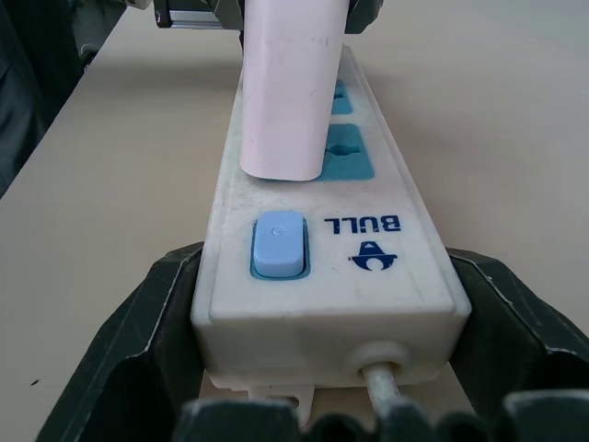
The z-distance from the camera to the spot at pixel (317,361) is 7.7 centimetres.
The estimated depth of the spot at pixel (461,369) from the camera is 7.6 centimetres.
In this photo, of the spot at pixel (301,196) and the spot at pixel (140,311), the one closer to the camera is the spot at pixel (140,311).
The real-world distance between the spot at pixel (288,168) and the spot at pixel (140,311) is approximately 5.0 centimetres.
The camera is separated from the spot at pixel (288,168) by 9.5 centimetres.
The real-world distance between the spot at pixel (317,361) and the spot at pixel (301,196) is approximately 4.0 centimetres.
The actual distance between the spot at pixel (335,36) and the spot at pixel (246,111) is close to 2.7 centimetres.
